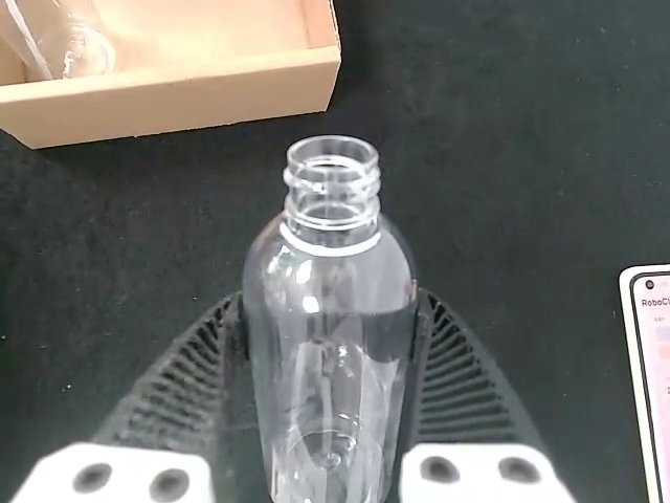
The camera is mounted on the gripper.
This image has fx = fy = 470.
For this image, is the camera closer to the spot at pixel (666, 122) or not, when compared with the spot at pixel (506, 402)?
no
Q: distance between the spot at pixel (320, 17) and the spot at pixel (484, 408) in cm? Spell it out.
twenty centimetres
farther from camera: the spot at pixel (484, 408) than the spot at pixel (411, 75)?
no
For this image, determine the depth of the spot at pixel (320, 17). Use cm. Spell it out.
twenty-three centimetres
